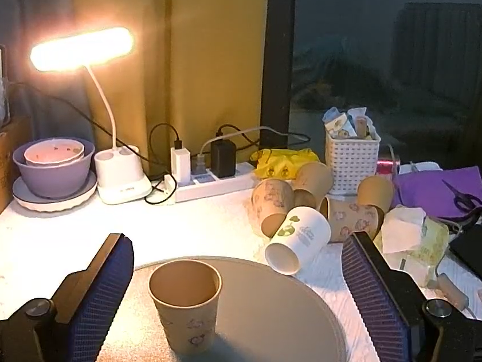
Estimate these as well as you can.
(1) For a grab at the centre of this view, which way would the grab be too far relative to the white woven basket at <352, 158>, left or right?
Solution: Left
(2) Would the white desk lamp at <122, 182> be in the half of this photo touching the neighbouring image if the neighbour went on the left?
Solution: Yes
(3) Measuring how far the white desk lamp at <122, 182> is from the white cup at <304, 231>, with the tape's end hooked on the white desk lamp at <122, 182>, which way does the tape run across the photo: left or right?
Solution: Right
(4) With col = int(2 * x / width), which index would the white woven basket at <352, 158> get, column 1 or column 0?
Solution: Column 1
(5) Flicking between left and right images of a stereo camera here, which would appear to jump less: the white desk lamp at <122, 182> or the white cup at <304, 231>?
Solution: The white desk lamp
